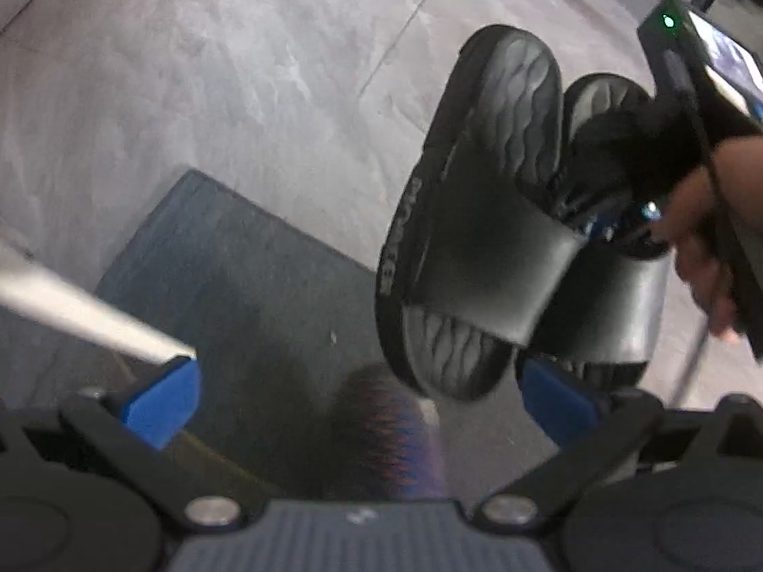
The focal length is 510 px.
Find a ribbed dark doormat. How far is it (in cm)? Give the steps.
Pixel: (275, 312)
Edges: (201, 403), (300, 232)
Size in the image = √((300 - 201)² + (403 - 232)²) = 198 px
Actual size ≈ 24.4 cm
Distance = focal length · actual size / size in the image = 510 · 24.4 / 198 = 62.8 cm
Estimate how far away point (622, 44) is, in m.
0.767
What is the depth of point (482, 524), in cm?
5.8
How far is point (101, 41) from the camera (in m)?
0.757
